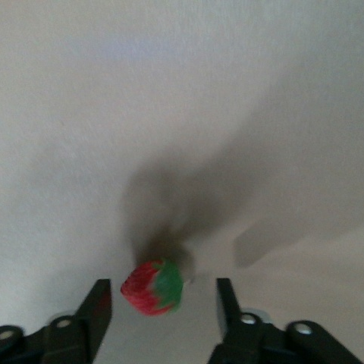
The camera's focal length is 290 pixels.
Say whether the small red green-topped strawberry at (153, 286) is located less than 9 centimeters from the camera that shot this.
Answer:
Nope.
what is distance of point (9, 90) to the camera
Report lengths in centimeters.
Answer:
14.7 centimeters.
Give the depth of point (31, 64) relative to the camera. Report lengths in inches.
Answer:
5.6 inches.
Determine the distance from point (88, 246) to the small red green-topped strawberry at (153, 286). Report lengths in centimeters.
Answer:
5.0 centimeters.
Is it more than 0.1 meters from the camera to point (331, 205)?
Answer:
Yep.
